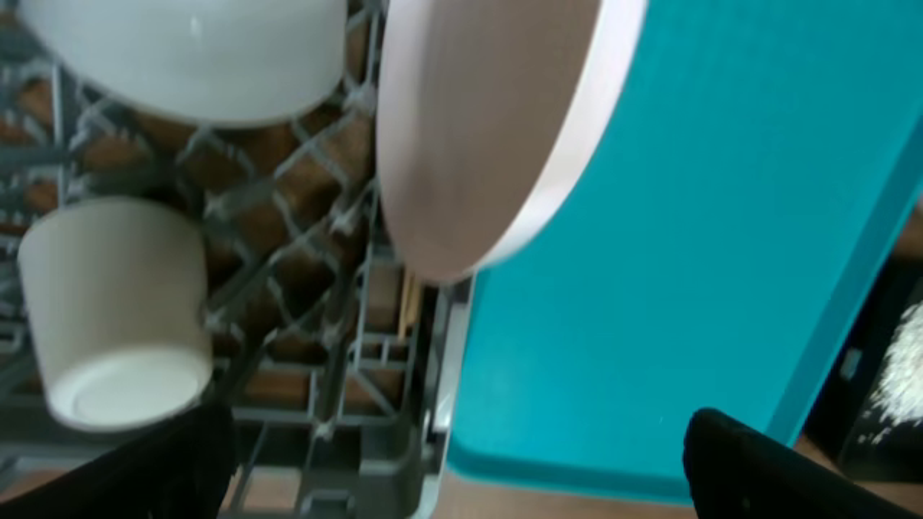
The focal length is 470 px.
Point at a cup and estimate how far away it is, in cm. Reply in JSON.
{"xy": [110, 312], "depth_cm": 18.4}
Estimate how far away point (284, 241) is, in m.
0.289
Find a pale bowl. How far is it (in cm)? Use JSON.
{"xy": [188, 52], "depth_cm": 15.4}
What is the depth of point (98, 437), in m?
0.262
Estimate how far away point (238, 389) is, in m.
0.307
